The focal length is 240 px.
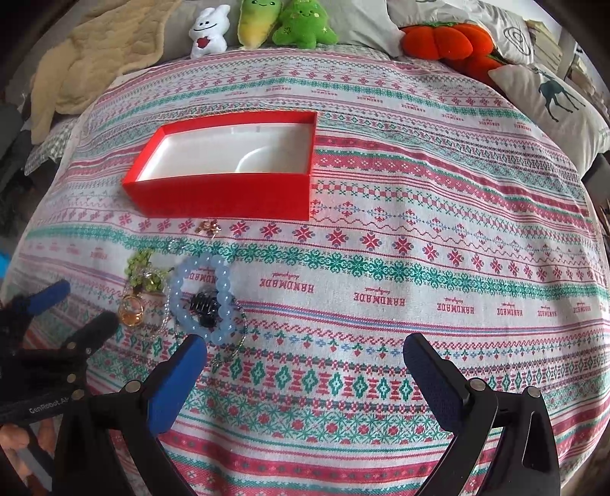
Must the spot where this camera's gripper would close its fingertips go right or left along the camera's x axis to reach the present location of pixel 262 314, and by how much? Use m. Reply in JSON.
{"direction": "left", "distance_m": 0.033}

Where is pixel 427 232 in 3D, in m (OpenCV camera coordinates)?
(0.113, -0.033, 0.196)

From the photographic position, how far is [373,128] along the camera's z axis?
26.0 centimetres

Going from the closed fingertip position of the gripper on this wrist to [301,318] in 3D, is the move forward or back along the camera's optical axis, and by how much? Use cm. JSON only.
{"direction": "forward", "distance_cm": 3.9}

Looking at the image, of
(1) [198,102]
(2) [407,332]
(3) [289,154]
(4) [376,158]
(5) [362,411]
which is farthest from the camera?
(1) [198,102]

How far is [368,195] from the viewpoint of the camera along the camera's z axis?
21.3cm

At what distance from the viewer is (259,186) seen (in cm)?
16.6

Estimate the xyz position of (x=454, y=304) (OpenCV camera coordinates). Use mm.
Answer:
(125, 31, 169)

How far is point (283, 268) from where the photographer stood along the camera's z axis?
0.601ft

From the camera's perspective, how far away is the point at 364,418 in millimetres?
131

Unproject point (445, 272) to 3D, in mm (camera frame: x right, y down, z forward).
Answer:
(123, 4, 181)

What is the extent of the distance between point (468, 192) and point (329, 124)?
184mm

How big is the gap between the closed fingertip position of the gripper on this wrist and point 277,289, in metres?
0.06

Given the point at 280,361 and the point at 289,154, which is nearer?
the point at 280,361

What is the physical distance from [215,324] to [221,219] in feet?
0.32

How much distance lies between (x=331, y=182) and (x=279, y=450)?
23.1 centimetres

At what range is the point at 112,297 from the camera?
16.7 cm

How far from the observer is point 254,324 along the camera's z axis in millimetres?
167

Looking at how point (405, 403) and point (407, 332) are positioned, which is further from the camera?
point (407, 332)

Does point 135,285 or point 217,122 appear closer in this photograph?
point 135,285

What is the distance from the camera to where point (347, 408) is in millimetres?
136

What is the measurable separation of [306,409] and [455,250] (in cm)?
18.6

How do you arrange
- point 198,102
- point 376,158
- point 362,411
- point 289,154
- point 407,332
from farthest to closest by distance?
point 198,102
point 376,158
point 289,154
point 407,332
point 362,411

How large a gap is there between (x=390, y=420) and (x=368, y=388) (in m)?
0.03

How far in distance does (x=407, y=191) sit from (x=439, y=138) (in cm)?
15.5

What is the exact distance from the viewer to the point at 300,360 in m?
0.15

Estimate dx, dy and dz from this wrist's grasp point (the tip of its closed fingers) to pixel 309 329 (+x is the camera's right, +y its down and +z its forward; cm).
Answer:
(0.2, 0.7, 3.6)
